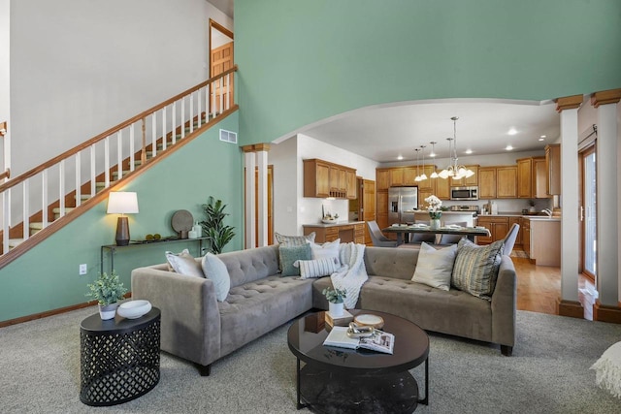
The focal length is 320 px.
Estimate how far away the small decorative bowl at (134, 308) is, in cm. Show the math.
Opposite edges: (116, 312), (152, 306)
Physical size ≈ 24.2 cm
Apparent size = √((152 - 116)² + (312 - 306)²) = 36 px
Depth = focal length × physical size / apparent size = 320 × 24.2 / 36 = 215.1 cm
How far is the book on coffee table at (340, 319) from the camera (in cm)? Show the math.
Opposite edges: (325, 319), (353, 317)
Physical size ≈ 21.0 cm
Apparent size = √((353 - 325)² + (319 - 317)²) = 28 px
Depth = focal length × physical size / apparent size = 320 × 21.0 / 28 = 240.0 cm
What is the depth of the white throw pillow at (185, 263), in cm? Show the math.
Opposite edges: (166, 251), (205, 277)
Physical size ≈ 40.4 cm
Apparent size = √((205 - 166)² + (277 - 251)²) = 47 px
Depth = focal length × physical size / apparent size = 320 × 40.4 / 47 = 275.1 cm
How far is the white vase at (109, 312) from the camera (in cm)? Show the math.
Opposite edges: (98, 306), (118, 306)
Physical size ≈ 13.5 cm
Apparent size = 118 - 98 = 20 px
Depth = focal length × physical size / apparent size = 320 × 13.5 / 20 = 216.0 cm
